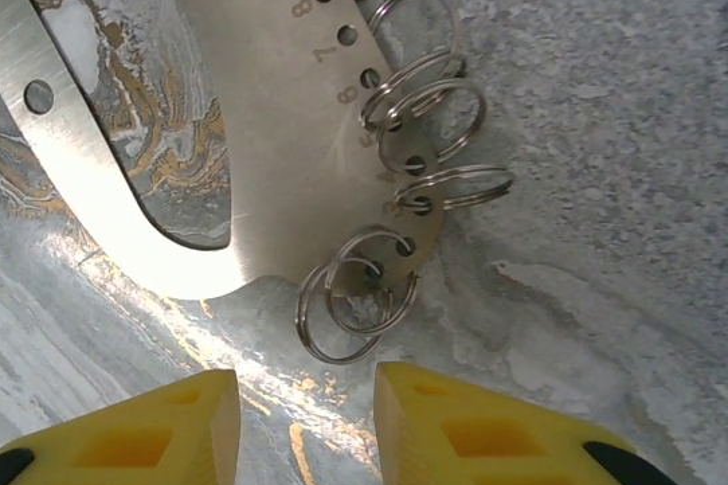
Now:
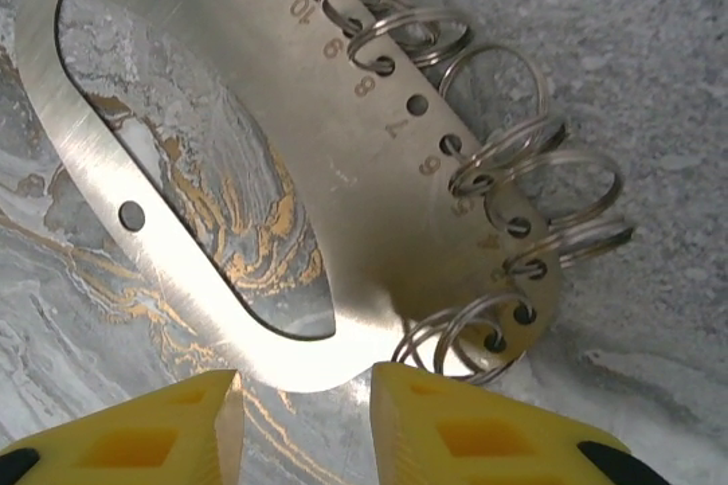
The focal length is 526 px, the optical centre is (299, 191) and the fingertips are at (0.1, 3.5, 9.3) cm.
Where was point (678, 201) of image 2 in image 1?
[587, 126]
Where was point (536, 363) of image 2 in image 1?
[449, 272]
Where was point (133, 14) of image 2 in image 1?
out of view
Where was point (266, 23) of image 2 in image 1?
out of view
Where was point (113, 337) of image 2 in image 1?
[22, 233]
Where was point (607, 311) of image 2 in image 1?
[516, 224]
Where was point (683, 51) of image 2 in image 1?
out of view
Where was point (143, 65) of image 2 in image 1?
out of view
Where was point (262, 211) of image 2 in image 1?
[202, 107]
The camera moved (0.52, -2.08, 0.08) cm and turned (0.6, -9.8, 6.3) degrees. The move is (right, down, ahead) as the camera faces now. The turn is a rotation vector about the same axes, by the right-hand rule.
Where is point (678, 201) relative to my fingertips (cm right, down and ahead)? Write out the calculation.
Match in image 1: (587, 126)
Lens distortion: small
With the camera's turn undone = (587, 126) rotated by (-0.6, 9.8, -6.3) degrees = (706, 84)
Parallax in y = 84 − 201 = -117 px
Pixels from centre = 84 − 191 = -107 px
Depth = (focal length × move down − pixels from centre × move ahead) / parallax = (526 × (-2.08) − (-107) × 0.08) / (-117) = (-1094.08 − (-8.56)) / (-117) = -1085.52 / (-117) = 9.3 cm
Right of the camera = (x − centre x) × depth / focal length = (678 − 299) × 9.3 / 526 = 6.7 cm
Down from the camera = (y − centre y) × depth / focal length = (201 − 191) × 9.3 / 526 = 0.2 cm
Offset = (right, down, depth) − fingertips = (6.7, 0.2, 9.3) − (0.1, 3.5, 9.3) = (6.6, -3.3, 0.0) cm
If I closed now, would that point be between the fingertips? no
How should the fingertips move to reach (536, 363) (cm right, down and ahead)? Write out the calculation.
Match in image 1: (449, 272)
Lens distortion: small
With the camera's turn undone = (449, 272) rotated by (-0.6, 9.8, -6.3) degrees = (562, 260)
Parallax in y = 260 − 363 = -103 px
Pixels from centre = 260 − 191 = 69 px
Depth = (focal length × move down − pixels from centre × move ahead) / parallax = (526 × (-2.08) − 69 × 0.08) / (-103) = (-1094.08 − 5.52) / (-103) = -1099.6 / (-103) = 10.7 cm
Right of the camera = (x − centre x) × depth / focal length = (536 − 299) × 10.7 / 526 = 4.8 cm
Down from the camera = (y − centre y) × depth / focal length = (363 − 191) × 10.7 / 526 = 3.5 cm
Offset = (right, down, depth) − fingertips = (4.8, 3.5, 10.7) − (0.1, 3.5, 9.3) = (4.7, 0.0, 1.4) cm
If I closed now, would that point be between the fingertips? maybe
